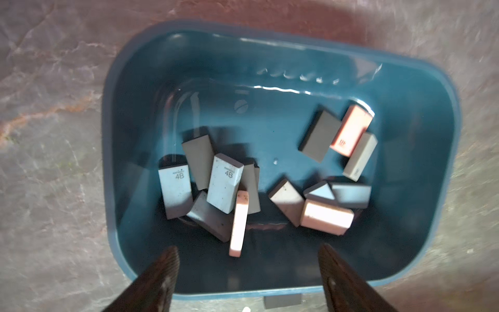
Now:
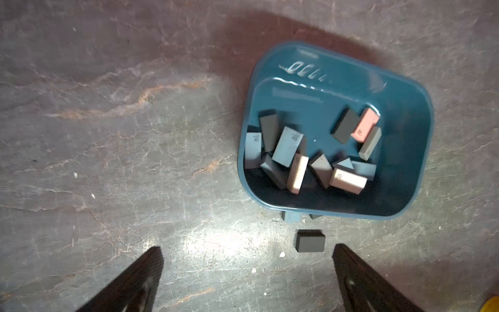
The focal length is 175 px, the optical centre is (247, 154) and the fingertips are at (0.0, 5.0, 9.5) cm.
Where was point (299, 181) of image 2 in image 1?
[237, 240]
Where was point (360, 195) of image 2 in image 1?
[345, 236]
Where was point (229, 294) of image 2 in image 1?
out of view
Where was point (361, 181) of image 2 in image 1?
[345, 218]
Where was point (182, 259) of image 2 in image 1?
out of view
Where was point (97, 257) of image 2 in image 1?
out of view
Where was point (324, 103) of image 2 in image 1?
[284, 107]
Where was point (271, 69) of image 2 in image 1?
[181, 69]
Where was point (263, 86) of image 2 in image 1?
[185, 94]
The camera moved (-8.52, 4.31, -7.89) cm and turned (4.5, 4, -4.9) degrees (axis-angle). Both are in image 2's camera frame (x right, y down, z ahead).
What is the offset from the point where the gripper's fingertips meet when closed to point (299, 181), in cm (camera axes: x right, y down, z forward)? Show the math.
In image 1: (237, 240)
Lens distortion: small
Corrected for the turn = (237, 240) rotated by (-4.5, -4, 4.9) degrees = (216, 257)
Shift in x = 216 - 299 = -83 px
Pixels from centre = 216 - 247 = -31 px
Depth = (focal length * move right - pixels from centre * move ahead) / shift = (175 * (-8.52) - (-31) * (-7.89)) / (-83) = (-1491 - 244.59) / (-83) = -1735.59 / (-83) = 20.9 cm
Right of the camera ~ 6.2 cm
Down from the camera ~ 3.0 cm
From the fingertips = (right, down, depth) - fingertips = (6.2, 3.0, 20.9) - (0.0, 5.0, 9.5) = (6.2, -2.0, 11.4) cm
If I closed now, would that point be between the fingertips? no
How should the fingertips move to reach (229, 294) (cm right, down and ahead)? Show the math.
In image 1: out of view, so can't triangulate
Estimated depth ~ 25.9 cm
Right of the camera ~ -2.7 cm
Down from the camera ~ 19.4 cm
From the fingertips = (right, down, depth) - fingertips = (-2.7, 19.4, 25.9) - (0.0, 5.0, 9.5) = (-2.7, 14.4, 16.4) cm
If I closed now, would that point be between the fingertips? no
